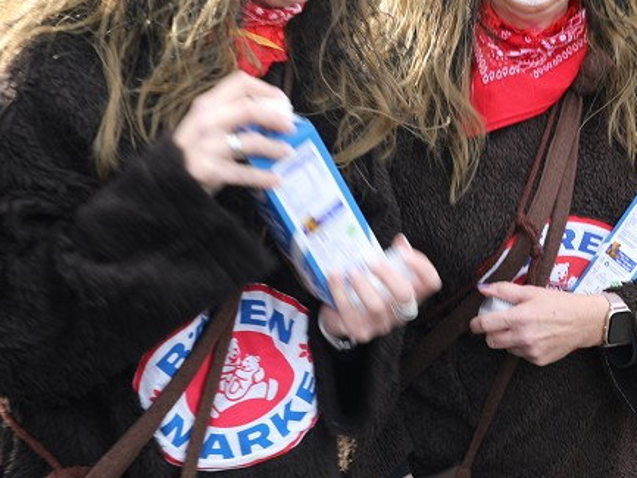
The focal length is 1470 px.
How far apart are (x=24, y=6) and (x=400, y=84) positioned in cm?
60

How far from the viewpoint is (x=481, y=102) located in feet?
7.87

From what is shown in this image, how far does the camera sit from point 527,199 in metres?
2.35

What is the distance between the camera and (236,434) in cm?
196

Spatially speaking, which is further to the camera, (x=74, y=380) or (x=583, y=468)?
(x=583, y=468)

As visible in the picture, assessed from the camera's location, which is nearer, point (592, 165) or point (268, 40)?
point (268, 40)

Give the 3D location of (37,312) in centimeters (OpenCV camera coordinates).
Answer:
(-33, 8, 178)

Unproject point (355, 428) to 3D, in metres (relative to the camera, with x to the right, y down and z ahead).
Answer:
(0.05, 0.26, 2.08)

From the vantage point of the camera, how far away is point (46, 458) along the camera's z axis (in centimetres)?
189

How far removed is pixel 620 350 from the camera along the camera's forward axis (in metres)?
2.34

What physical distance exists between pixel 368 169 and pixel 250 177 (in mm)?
409

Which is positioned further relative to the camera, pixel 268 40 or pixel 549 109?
pixel 549 109

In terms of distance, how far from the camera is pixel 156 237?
1761 mm

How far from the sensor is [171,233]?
5.77 feet

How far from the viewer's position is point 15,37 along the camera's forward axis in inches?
74.1

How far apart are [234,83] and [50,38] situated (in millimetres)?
258

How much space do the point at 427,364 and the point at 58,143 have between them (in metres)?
0.79

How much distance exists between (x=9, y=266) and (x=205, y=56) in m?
0.37

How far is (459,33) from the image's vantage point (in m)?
2.44

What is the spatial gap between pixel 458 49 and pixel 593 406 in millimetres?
630

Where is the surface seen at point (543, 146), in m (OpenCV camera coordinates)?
(0.37, -0.15, 2.38)
